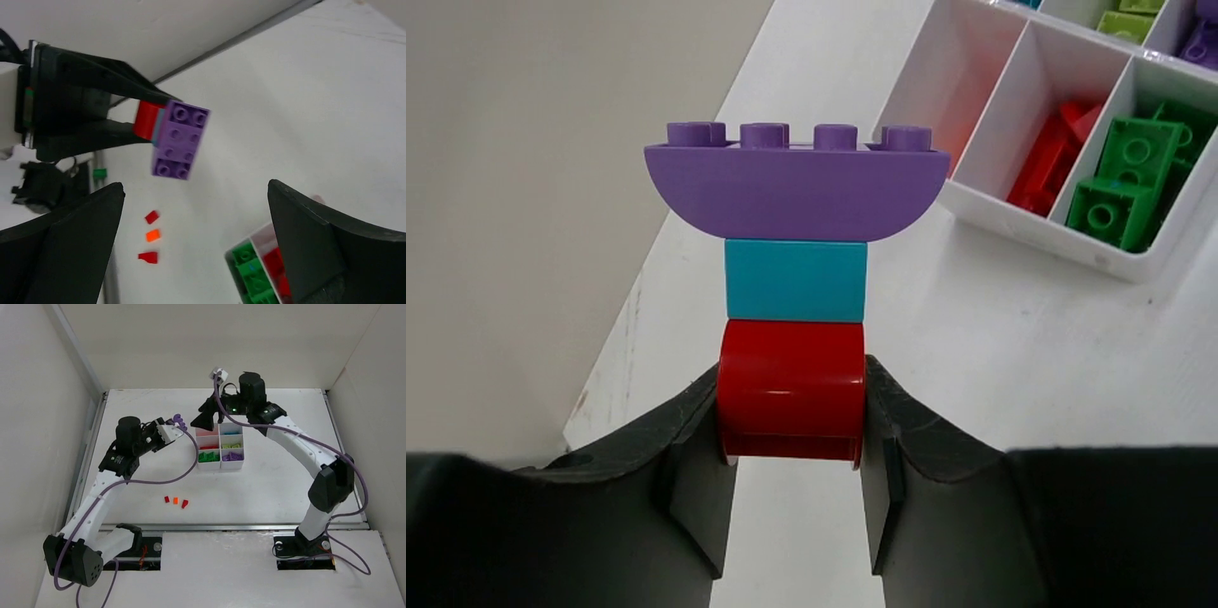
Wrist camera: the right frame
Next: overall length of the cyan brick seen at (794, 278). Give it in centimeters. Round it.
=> 3
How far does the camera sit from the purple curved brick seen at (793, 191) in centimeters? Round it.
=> 10
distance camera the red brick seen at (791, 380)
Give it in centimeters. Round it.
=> 11
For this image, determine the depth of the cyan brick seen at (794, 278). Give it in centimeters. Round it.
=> 11
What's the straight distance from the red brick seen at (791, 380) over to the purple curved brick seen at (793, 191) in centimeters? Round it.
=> 4
